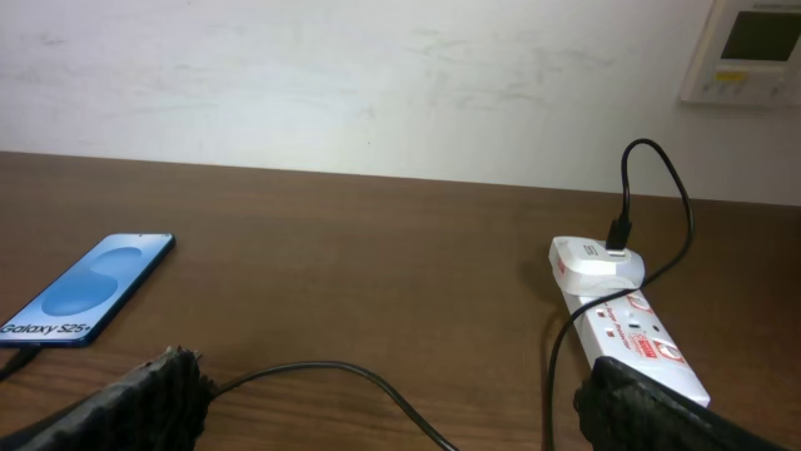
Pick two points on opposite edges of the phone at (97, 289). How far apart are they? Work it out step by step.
Actual size ~ 15.6 cm
Edges: (34, 345), (162, 233)
Size in pixels = sqrt((162 - 34)**2 + (345 - 233)**2) = 170 px
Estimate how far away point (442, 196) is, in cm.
58.0
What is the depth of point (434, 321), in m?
0.35
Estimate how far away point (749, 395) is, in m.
0.30
